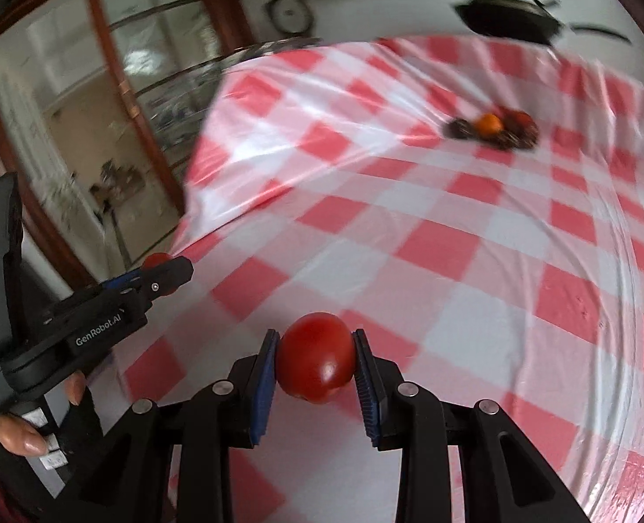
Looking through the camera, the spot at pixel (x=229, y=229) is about 30 centimetres away.
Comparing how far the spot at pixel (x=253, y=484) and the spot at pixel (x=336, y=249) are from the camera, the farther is the spot at pixel (x=336, y=249).
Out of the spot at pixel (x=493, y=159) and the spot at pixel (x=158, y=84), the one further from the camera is the spot at pixel (x=158, y=84).
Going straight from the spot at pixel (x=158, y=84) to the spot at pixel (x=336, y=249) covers 157 centimetres.
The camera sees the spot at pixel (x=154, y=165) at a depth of 123 centimetres.
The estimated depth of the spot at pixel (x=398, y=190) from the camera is 27 centimetres.
